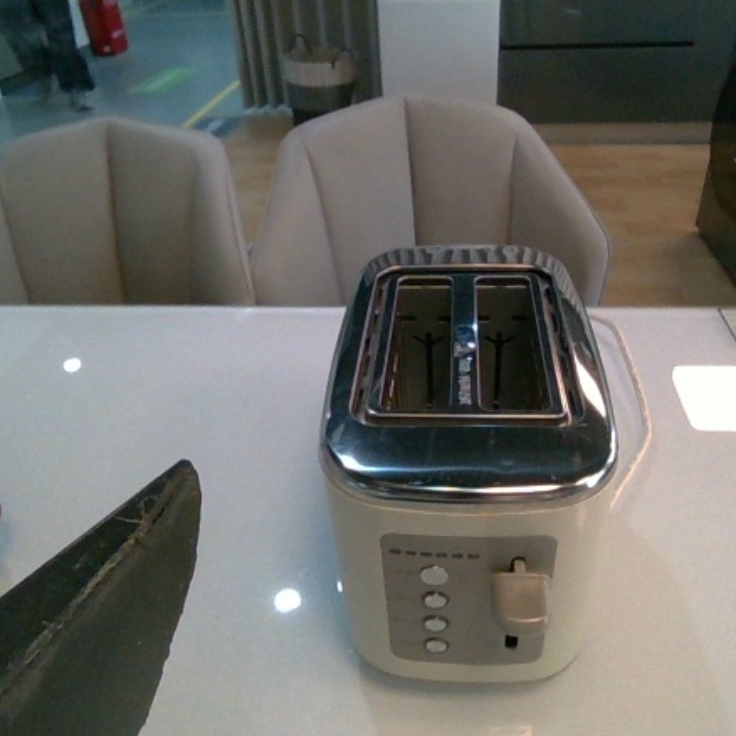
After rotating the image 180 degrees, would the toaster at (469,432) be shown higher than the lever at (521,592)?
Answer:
no
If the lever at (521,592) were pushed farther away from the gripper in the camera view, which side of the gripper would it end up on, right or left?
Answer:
right
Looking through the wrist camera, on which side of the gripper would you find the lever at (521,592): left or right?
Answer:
right
